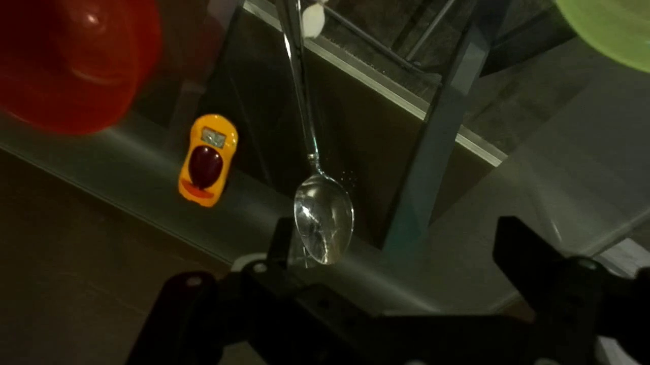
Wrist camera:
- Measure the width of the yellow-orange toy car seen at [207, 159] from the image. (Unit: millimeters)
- 29mm
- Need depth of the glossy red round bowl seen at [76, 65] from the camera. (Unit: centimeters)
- 23.7cm
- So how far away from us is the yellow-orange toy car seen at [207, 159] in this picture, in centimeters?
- 24.8cm
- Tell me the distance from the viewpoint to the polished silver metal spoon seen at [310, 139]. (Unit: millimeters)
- 249mm
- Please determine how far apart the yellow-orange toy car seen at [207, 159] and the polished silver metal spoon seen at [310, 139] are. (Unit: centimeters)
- 7.0cm
